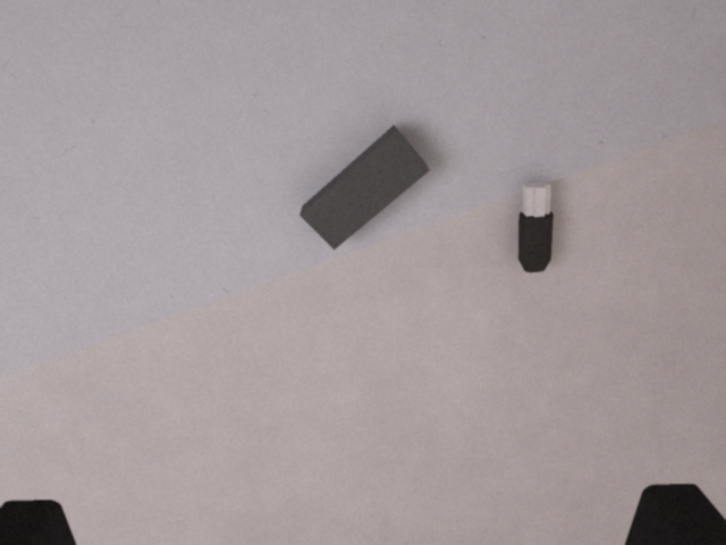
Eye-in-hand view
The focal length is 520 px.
In this image, the depth of the plug at pixel (535, 227) is roughly 257 mm.
The block at pixel (364, 187) lies at roughly 245 mm from the camera.
The surface at (572, 454) sits 341 mm from the camera.
The block at pixel (364, 187) and the surface at (69, 477) sit about 281 mm from each other.
The surface at (716, 394) appears at a camera distance of 321 mm.
